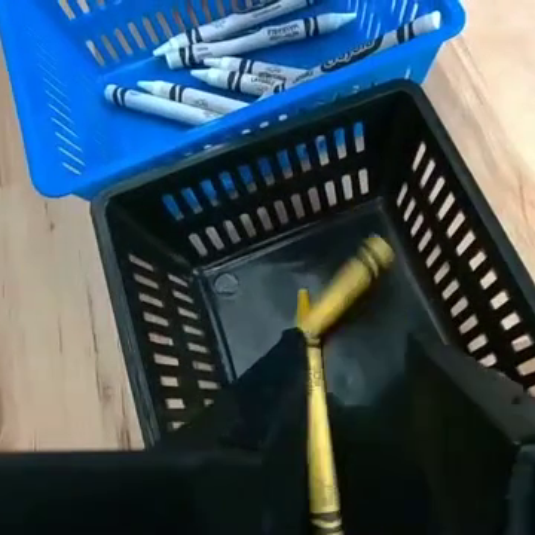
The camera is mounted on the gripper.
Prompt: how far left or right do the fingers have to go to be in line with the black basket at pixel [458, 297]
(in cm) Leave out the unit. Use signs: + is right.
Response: +3.8

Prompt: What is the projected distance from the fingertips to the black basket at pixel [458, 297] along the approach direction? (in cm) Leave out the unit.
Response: 5.7

